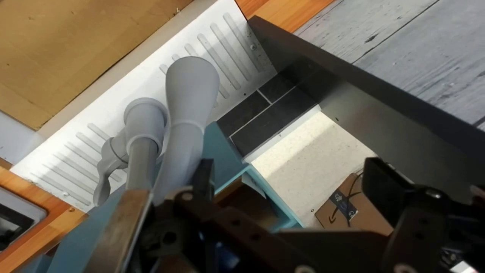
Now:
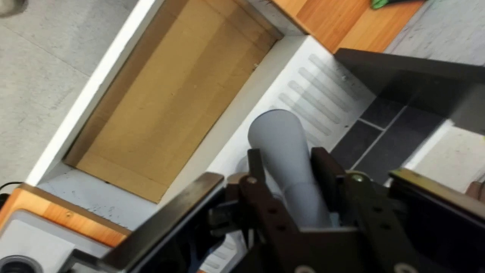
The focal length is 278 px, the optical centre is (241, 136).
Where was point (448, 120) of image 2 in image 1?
[318, 106]
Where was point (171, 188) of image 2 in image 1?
[56, 117]
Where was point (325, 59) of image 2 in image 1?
[238, 22]
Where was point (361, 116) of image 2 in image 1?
[259, 88]
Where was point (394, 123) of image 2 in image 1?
[280, 99]
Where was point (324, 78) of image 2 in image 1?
[234, 41]
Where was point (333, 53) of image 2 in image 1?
[247, 18]
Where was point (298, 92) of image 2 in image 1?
[205, 47]
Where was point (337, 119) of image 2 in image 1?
[237, 85]
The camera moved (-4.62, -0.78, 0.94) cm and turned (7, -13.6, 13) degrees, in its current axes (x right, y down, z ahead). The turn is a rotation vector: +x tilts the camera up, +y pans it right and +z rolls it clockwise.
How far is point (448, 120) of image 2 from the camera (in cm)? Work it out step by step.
Same point in image 1: (318, 106)
Lens distortion: small
Without the rotation = (318, 106) rotated by (-7, 13.6, -13) degrees = (388, 113)
Disparity in x = 388 - 448 = -60 px
Pixels from centre = 388 - 241 = 147 px
Depth = (focal length × move right - pixels from centre × move ahead) / disparity = (278 × (-4.62) - 147 × 0.94) / (-60) = (-1284.36 - 138.18) / (-60) = -1422.54 / (-60) = 23.7 cm
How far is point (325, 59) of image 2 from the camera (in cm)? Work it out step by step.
Same point in image 1: (238, 22)
Lens distortion: small
Without the rotation = (238, 22) rotated by (-7, 13.6, -13) degrees = (282, 55)
Disparity in x = 282 - 325 = -43 px
Pixels from centre = 282 - 241 = 41 px
Depth = (focal length × move right - pixels from centre × move ahead) / disparity = (278 × (-4.62) - 41 × 0.94) / (-43) = (-1284.36 - 38.54) / (-43) = -1322.9 / (-43) = 30.8 cm
